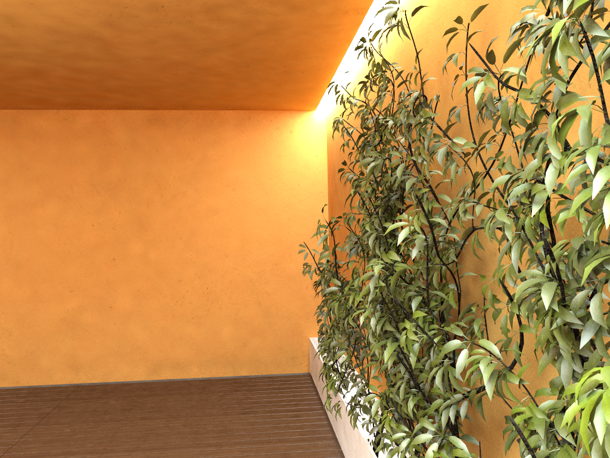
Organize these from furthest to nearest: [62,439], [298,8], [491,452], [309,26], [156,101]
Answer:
1. [156,101]
2. [62,439]
3. [309,26]
4. [298,8]
5. [491,452]

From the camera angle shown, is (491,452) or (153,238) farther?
(153,238)

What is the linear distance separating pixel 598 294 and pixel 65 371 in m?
5.97

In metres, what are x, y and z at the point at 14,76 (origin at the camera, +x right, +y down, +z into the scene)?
(-2.50, -1.31, 4.54)

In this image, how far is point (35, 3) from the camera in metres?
3.11

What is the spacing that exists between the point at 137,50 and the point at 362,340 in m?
2.70

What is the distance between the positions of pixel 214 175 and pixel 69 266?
1877 millimetres

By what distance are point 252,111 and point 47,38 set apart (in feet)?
8.57

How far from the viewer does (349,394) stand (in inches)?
173

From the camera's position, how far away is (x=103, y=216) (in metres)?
5.83

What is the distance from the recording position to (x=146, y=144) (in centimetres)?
588

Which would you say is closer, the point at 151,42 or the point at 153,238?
the point at 151,42

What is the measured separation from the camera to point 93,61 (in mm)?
4194

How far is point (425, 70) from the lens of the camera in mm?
2645

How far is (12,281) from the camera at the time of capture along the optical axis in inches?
226

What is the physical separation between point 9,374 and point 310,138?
4189mm

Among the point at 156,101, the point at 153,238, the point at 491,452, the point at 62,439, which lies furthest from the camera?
the point at 153,238

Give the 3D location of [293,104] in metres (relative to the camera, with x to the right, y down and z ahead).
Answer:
(-0.12, -1.35, 5.73)

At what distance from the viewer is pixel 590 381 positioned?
73 cm

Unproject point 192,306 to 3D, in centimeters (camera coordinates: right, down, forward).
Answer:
(-127, 87, 592)

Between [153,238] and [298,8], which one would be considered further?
[153,238]

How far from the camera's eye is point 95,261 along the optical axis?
19.1 ft

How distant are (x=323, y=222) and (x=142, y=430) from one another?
2892 millimetres
